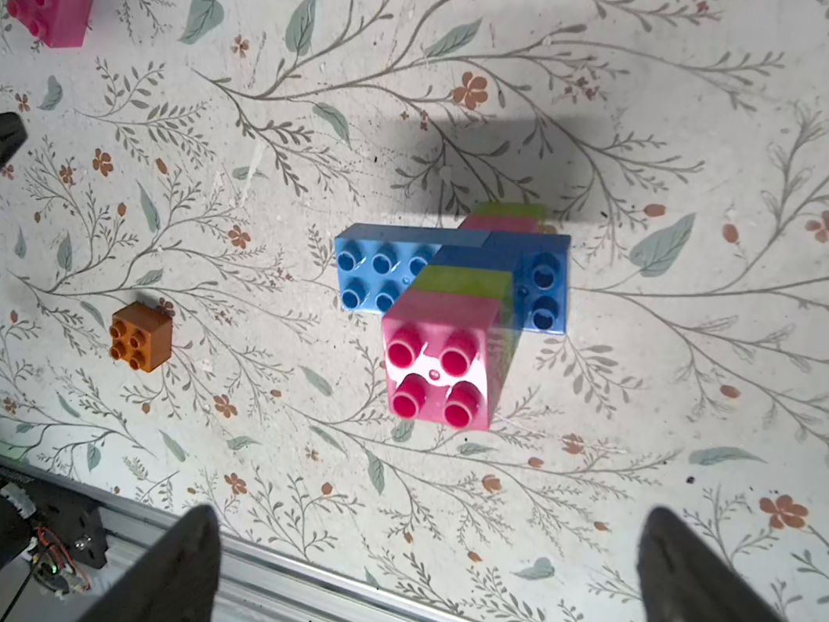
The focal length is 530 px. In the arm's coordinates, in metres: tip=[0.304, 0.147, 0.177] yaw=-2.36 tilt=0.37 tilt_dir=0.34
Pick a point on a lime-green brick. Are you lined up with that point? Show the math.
Lime-green brick: at (532, 210)
Spot straight below the gripper: (537, 292)
Offset right in the image ≈ -0.013 m
Offset up in the image ≈ 0.013 m
Image right, in the arm's axes = (cos(yaw), sin(yaw)) = (cos(-2.36), sin(-2.36)) = (-0.710, -0.704)
Image up, in the arm's axes = (-sin(yaw), cos(yaw)) = (0.704, -0.710)
Move = offset right × image right + offset up × image up = -0.013 × (-0.710, -0.704) + 0.013 × (0.704, -0.710) = (0.018, 0.000) m
Goal = tip + move = (0.304, 0.147) + (0.018, 0.000) = (0.322, 0.147) m
Length of the move = √(0.018² + 0.000²) = 0.018 m
Lined up (within 0.02 m)? 0.018 < 0.02, so yes
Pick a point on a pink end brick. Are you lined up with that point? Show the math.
Pink end brick: at (52, 1)
Spot straight below the gripper: (537, 292)
Offset right in the image ≈ -0.269 m
Offset up in the image ≈ 0.102 m
Image right, in the arm's axes = (cos(yaw), sin(yaw)) = (cos(-2.36), sin(-2.36)) = (-0.710, -0.704)
Image up, in the arm's axes = (-sin(yaw), cos(yaw)) = (0.704, -0.710)
Move = offset right × image right + offset up × image up = -0.269 × (-0.710, -0.704) + 0.102 × (0.704, -0.710) = (0.263, 0.117) m
Goal = tip + move = (0.304, 0.147) + (0.263, 0.117) = (0.567, 0.264) m
Length of the move = √(0.263² + 0.117²) = 0.288 m
Lined up (within 0.02 m)? 0.288 ≥ 0.02, so no
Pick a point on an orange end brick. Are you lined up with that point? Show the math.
Orange end brick: at (140, 331)
Spot straight below the gripper: (537, 292)
Offset right in the image ≈ -0.258 m
Offset up in the image ≈ -0.082 m
Image right, in the arm's axes = (cos(yaw), sin(yaw)) = (cos(-2.36), sin(-2.36)) = (-0.710, -0.704)
Image up, in the arm's axes = (-sin(yaw), cos(yaw)) = (0.704, -0.710)
Move = offset right × image right + offset up × image up = -0.258 × (-0.710, -0.704) + (-0.082) × (0.704, -0.710) = (0.125, 0.240) m
Goal = tip + move = (0.304, 0.147) + (0.125, 0.240) = (0.429, 0.387) m
Length of the move = √(0.125² + 0.240²) = 0.271 m
Lined up (within 0.02 m)? 0.271 ≥ 0.02, so no
